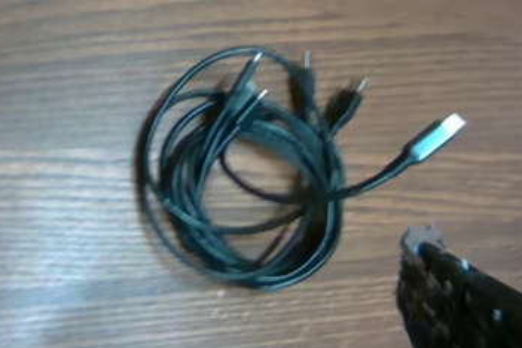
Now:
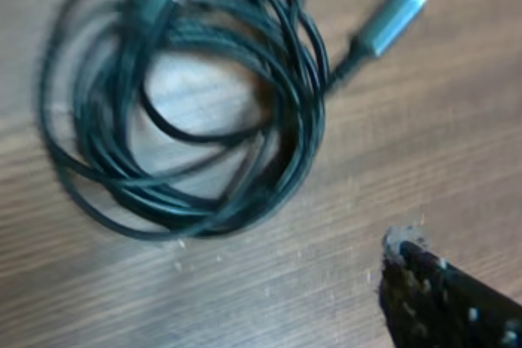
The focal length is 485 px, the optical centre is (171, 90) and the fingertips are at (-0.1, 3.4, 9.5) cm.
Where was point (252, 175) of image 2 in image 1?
[285, 250]
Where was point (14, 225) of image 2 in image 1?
[96, 237]
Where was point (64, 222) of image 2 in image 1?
[135, 246]
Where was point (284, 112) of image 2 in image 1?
[316, 207]
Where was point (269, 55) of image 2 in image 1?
[313, 161]
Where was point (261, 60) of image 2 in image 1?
[306, 162]
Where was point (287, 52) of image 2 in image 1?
[324, 164]
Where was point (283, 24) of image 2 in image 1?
[324, 143]
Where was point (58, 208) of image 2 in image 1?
[134, 234]
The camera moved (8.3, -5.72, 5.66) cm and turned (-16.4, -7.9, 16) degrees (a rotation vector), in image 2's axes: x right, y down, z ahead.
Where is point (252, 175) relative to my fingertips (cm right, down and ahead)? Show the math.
In image 1: (285, 250)
Lens distortion: small
Without the rotation = (285, 250) rotated by (16.4, 7.9, -16) degrees = (373, 65)
Parallax in x = 373 - 252 = 121 px
Pixels from centre = 373 - 171 = 202 px
Depth = (focal length · move right - pixels from centre · move ahead) / parallax = (485 · 8.3 - 202 · 5.66) / 121 = (4025.5 - 1143.32) / 121 = 2882.18 / 121 = 23.8 cm
Right of the camera = (x - centre x) · depth / focal length = (252 - 171) · 23.8 / 485 = 4.0 cm
Down from the camera = (y - centre y) · depth / focal length = (175 - 90) · 23.8 / 485 = 4.2 cm
Offset = (right, down, depth) - fingertips = (4.0, 4.2, 23.8) - (-0.1, 3.4, 9.5) = (4.1, 0.8, 14.3) cm
Between the fingers? no
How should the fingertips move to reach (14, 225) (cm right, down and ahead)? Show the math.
In image 1: (96, 237)
Lens distortion: small
Without the rotation = (96, 237) rotated by (16.4, 7.9, -16) degrees = (187, 100)
Parallax in x = 187 - 14 = 173 px
Pixels from centre = 187 - 171 = 16 px
Depth = (focal length · move right - pixels from centre · move ahead) / parallax = (485 · 8.3 - 16 · 5.66) / 173 = (4025.5 - 90.56) / 173 = 3934.94 / 173 = 22.7 cm
Right of the camera = (x - centre x) · depth / focal length = (14 - 171) · 22.7 / 485 = -7.3 cm
Down from the camera = (y - centre y) · depth / focal length = (225 - 90) · 22.7 / 485 = 6.3 cm
Offset = (right, down, depth) - fingertips = (-7.3, 6.3, 22.7) - (-0.1, 3.4, 9.5) = (-7.2, 2.9, 13.2) cm
Between the fingers? no
